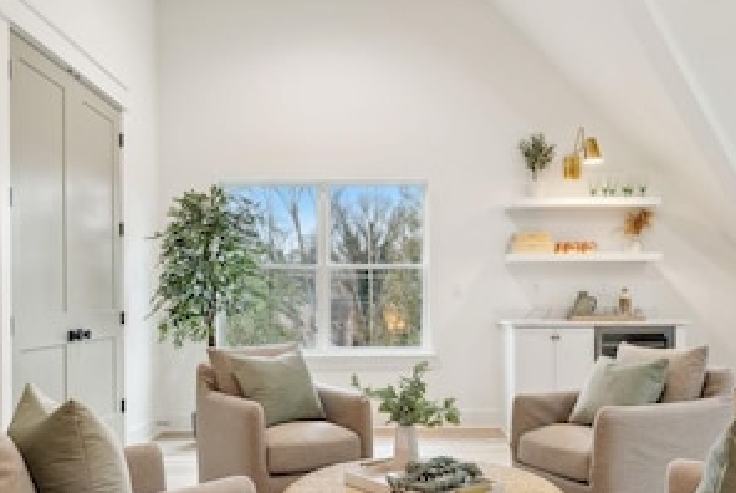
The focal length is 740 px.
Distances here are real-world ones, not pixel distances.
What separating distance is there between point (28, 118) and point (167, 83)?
2.45m

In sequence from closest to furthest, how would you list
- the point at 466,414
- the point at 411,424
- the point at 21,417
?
1. the point at 21,417
2. the point at 411,424
3. the point at 466,414

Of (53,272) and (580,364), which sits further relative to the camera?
(580,364)

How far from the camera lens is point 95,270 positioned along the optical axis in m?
4.80

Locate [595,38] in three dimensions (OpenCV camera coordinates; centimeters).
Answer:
(156, -139, 515)

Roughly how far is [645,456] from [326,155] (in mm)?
3985

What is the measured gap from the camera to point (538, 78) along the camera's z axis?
20.6ft

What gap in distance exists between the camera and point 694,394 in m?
3.29

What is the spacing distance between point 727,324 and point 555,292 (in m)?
1.48

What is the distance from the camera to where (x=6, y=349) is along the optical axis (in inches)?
138

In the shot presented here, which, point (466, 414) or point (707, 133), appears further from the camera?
point (466, 414)

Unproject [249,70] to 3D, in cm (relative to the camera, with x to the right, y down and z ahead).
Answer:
(-97, -142, 630)

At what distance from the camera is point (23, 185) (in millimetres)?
3859

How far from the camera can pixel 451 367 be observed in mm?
6065

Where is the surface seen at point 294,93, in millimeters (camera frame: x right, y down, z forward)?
(-600, -1242, 6285)

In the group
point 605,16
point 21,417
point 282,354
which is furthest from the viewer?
point 605,16

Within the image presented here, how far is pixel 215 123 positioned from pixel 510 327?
2.96 metres

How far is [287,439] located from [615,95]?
12.4ft

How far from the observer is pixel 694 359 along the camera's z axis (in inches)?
131

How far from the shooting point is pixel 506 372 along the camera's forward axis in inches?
231

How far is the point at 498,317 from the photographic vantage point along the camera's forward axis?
611 cm

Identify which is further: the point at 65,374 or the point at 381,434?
the point at 381,434

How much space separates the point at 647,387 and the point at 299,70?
13.5ft
